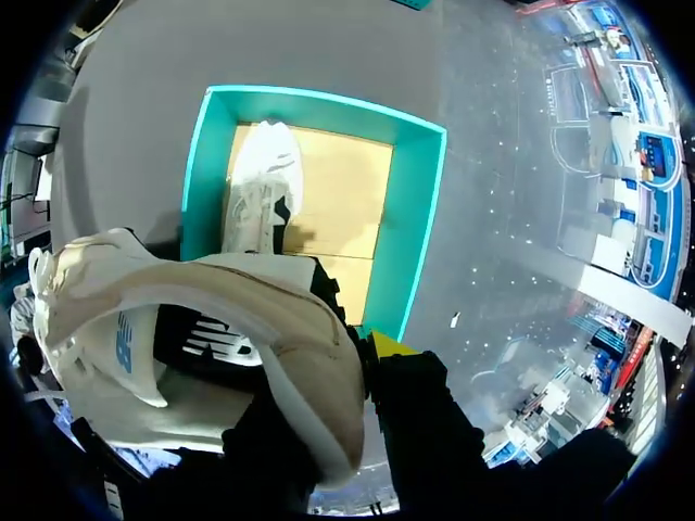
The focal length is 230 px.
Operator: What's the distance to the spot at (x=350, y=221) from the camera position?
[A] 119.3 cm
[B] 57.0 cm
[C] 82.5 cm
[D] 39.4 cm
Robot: D
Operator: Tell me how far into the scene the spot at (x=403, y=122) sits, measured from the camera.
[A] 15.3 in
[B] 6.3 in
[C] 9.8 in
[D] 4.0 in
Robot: C
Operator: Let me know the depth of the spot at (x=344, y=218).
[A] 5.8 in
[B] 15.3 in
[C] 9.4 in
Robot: B
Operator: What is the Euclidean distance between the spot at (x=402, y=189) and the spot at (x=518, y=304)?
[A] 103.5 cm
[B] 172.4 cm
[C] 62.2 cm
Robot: C
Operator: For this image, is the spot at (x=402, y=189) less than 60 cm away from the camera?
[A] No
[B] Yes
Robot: B
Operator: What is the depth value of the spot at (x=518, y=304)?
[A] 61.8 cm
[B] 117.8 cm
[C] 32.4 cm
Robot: A
